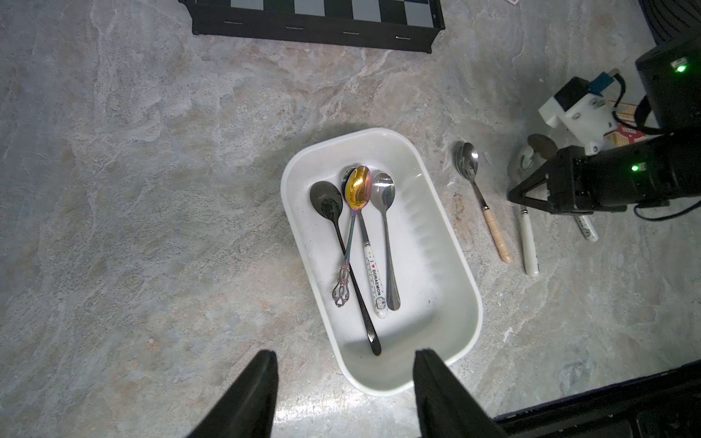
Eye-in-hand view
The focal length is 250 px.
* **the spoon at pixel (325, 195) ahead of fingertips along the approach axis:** 22.8cm
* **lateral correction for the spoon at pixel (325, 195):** left
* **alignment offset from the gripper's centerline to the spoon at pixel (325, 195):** 2.7cm left, 2.3cm down
